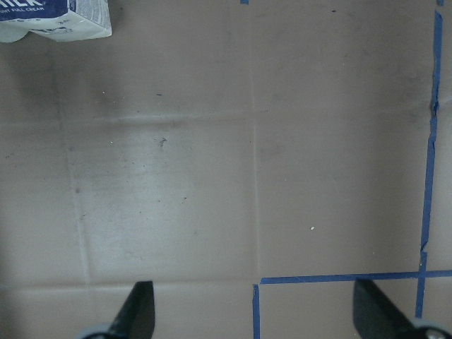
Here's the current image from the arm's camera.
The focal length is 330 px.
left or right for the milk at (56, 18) Left
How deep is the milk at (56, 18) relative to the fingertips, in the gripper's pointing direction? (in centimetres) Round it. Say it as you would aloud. Seventeen centimetres
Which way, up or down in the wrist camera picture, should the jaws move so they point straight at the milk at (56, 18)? Up
